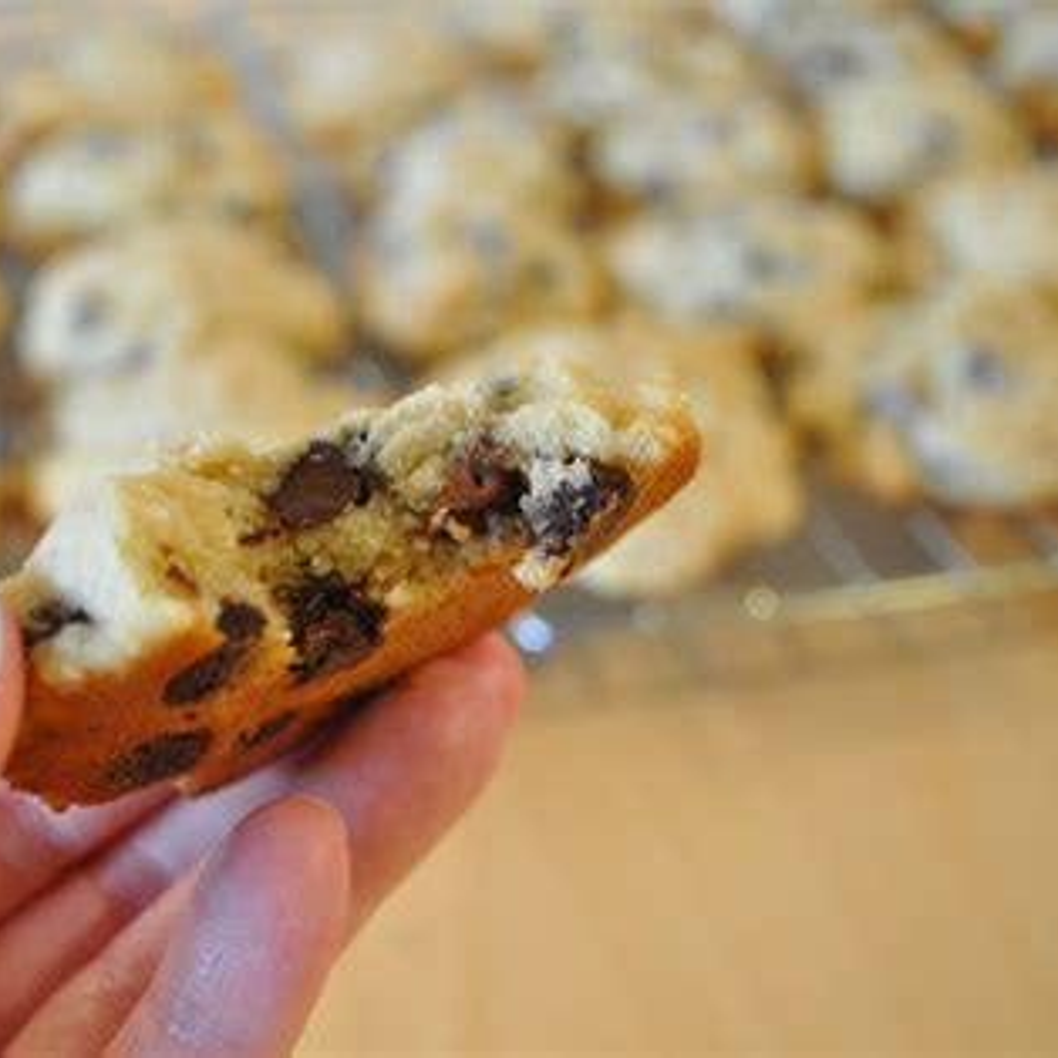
Measured end to end, the baked cookie at pixel [315, 567] is approximately 5.8 centimetres.
The camera sees the baked cookie at pixel [315, 567] at a depth of 19.6 centimetres.
